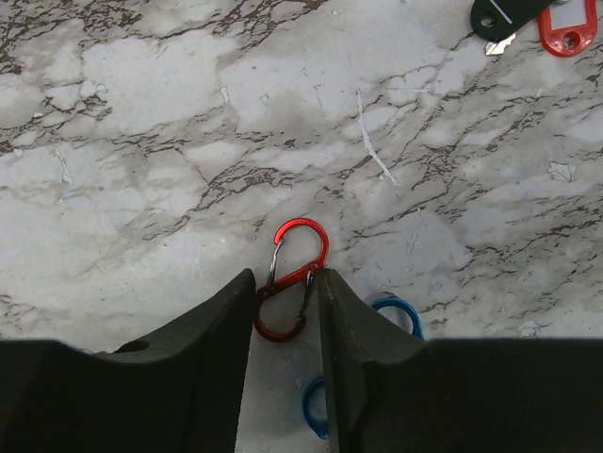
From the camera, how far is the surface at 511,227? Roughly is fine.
Roughly 16 cm from the viewpoint.
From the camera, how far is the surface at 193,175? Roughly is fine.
Roughly 15 cm from the viewpoint.
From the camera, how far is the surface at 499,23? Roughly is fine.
Roughly 15 cm from the viewpoint.
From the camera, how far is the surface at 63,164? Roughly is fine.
Roughly 15 cm from the viewpoint.
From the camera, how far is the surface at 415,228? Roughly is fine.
Roughly 15 cm from the viewpoint.
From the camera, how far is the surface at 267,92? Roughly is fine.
Roughly 16 cm from the viewpoint.
